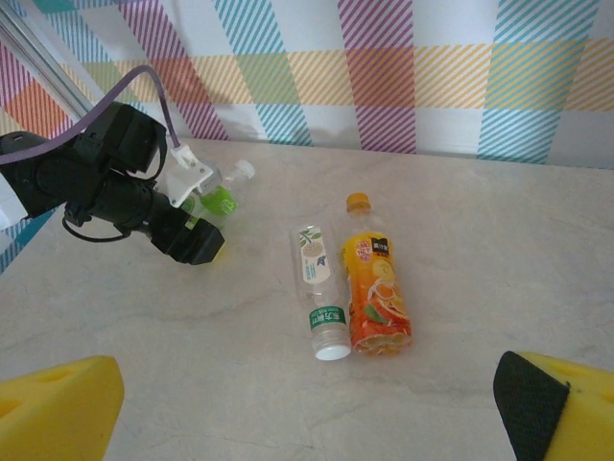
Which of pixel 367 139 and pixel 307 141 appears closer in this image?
pixel 367 139

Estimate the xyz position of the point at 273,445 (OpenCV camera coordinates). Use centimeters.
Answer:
(-3.0, 22.1, 38.9)

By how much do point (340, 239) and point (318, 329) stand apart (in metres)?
0.153

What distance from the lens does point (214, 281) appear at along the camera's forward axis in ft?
1.742

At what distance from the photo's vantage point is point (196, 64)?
23.72 inches

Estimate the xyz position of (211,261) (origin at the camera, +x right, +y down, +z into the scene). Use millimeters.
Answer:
(-127, 42, 527)

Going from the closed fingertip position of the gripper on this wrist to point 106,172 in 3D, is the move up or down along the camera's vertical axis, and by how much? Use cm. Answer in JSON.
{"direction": "up", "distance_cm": 9.6}

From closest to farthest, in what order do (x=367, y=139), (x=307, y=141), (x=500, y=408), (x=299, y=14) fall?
(x=500, y=408) < (x=299, y=14) < (x=367, y=139) < (x=307, y=141)

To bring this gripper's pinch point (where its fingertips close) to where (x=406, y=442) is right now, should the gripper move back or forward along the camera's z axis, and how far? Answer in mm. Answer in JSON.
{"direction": "forward", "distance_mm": 268}

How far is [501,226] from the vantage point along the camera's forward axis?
1.538 ft

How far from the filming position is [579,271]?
412mm

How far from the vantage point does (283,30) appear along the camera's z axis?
0.498 metres

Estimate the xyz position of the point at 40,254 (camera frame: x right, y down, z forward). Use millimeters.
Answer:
(-464, 41, 662)

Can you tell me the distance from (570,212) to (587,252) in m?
0.057

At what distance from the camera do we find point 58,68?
72.8cm

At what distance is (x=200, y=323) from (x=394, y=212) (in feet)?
0.988

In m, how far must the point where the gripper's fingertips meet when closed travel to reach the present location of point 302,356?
0.360

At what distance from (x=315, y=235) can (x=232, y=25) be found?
12.49 inches

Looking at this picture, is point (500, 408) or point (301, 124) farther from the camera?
point (301, 124)

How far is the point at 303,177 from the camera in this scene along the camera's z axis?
60.7cm

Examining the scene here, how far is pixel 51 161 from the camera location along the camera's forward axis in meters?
0.344

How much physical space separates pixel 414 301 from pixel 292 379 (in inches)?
6.61

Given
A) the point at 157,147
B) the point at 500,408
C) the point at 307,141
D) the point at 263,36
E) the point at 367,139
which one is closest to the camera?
the point at 500,408

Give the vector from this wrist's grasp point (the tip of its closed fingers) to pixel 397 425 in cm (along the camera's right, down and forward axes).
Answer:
(9.3, 15.7, 27.8)

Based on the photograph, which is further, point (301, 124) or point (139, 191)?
point (301, 124)

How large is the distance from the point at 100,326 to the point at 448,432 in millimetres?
469

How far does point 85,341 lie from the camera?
1.729ft
